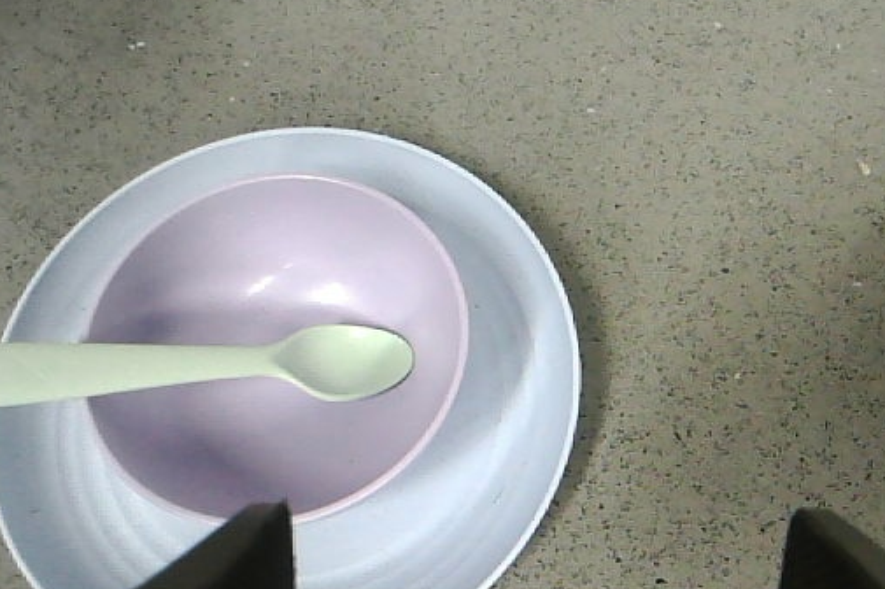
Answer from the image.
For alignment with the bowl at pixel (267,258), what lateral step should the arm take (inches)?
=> Left 4.3 inches
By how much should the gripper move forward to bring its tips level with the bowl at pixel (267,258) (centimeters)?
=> ~23.8 centimeters
